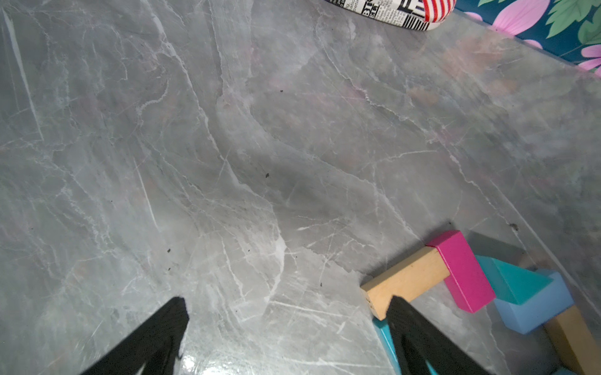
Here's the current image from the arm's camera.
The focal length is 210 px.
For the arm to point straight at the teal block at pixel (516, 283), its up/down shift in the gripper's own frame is 0.056 meters down.
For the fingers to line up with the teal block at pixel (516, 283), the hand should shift 0.186 meters right.
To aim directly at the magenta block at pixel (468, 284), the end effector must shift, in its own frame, down.
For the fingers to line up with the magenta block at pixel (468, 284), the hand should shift 0.155 meters right.
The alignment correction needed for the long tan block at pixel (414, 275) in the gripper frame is 0.106 meters right and 0.058 meters down.
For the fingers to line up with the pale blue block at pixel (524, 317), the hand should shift 0.202 meters right.
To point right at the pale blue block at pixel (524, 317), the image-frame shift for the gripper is down.
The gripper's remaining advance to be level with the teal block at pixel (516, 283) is 0.059 meters.
